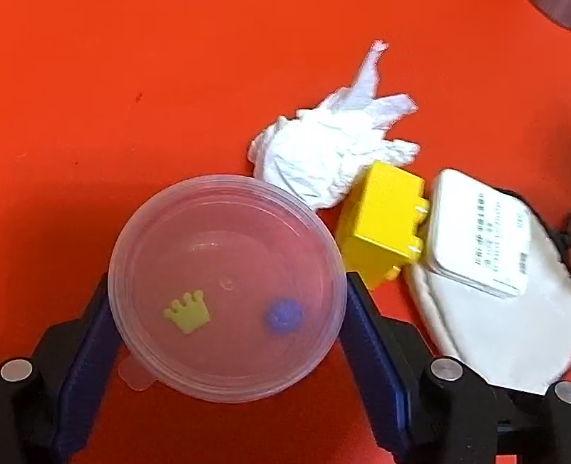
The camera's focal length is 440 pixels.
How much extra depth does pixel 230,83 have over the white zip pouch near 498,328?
Close to 4.4 cm.
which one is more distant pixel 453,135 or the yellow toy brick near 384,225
Pixel 453,135.
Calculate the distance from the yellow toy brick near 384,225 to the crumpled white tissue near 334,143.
It's about 3.2 cm.
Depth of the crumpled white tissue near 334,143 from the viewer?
The depth is 14.1 cm.
